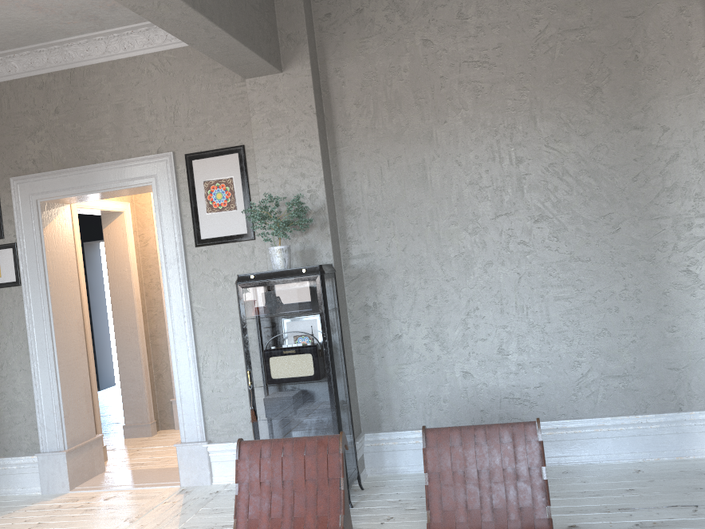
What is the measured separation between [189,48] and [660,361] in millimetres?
3850

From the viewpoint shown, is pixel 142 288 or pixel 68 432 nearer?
pixel 68 432

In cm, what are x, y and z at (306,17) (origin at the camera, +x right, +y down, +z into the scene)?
(-31, -165, 471)

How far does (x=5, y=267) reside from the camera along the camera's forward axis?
5475 millimetres

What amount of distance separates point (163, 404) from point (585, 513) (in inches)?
184

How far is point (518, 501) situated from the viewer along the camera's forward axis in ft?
9.38

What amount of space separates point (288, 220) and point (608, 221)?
2.06 metres

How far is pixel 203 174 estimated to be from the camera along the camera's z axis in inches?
200

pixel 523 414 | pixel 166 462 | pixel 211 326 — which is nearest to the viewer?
pixel 523 414

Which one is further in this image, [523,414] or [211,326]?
[211,326]

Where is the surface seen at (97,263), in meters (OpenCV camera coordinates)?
(-3.89, -0.01, 10.91)

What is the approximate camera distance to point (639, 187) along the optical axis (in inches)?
174

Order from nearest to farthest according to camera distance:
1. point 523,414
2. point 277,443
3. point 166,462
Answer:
point 277,443, point 523,414, point 166,462

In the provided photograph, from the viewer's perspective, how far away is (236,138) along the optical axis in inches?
198

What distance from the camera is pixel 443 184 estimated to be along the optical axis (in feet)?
15.4

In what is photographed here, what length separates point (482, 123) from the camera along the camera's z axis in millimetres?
4623

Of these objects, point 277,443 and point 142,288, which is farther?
point 142,288

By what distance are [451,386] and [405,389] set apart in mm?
314

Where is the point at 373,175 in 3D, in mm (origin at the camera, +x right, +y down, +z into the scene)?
(145, -604, 4800)

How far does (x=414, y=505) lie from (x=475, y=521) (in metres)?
1.36

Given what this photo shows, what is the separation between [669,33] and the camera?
171 inches

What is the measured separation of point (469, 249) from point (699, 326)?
4.92ft

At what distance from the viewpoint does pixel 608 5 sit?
4420 millimetres
